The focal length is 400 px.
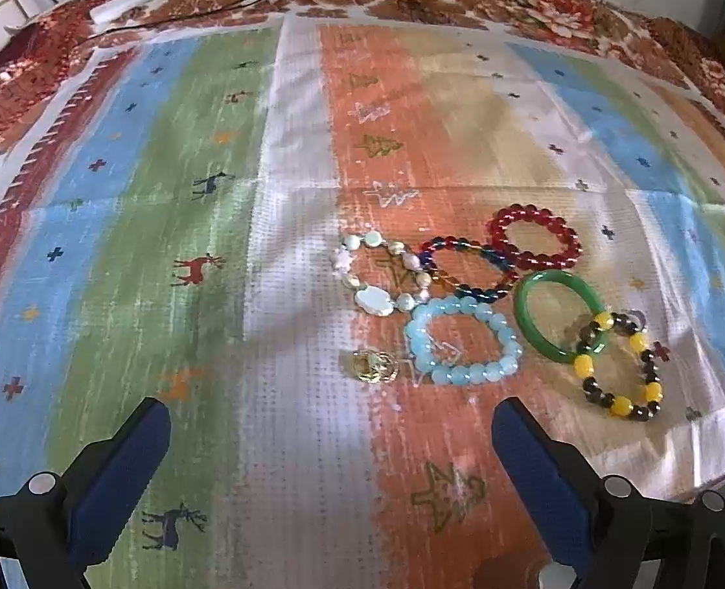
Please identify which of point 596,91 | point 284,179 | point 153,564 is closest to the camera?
point 153,564

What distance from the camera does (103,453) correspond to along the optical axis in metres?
0.07

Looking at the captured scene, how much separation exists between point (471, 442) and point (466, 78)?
434mm

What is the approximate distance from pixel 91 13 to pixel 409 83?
2.501ft

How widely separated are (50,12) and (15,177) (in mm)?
697

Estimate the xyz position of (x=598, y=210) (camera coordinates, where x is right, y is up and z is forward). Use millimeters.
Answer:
(219, 76, 316)

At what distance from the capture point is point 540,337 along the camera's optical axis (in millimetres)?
236

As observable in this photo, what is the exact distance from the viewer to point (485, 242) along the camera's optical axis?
28.8 cm

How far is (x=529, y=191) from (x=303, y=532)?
309mm

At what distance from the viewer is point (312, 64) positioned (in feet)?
1.43

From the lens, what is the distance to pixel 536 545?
0.17 m

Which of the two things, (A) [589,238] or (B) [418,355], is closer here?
(B) [418,355]

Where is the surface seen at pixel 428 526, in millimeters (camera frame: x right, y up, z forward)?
(35, -114, 171)

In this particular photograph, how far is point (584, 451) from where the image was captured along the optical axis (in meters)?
0.20

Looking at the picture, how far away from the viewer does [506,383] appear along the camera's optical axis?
0.728ft

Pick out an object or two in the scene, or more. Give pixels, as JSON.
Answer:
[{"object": "green bangle", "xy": [560, 315]}]

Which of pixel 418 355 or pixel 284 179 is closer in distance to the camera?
pixel 418 355

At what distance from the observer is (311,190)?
30.1 centimetres
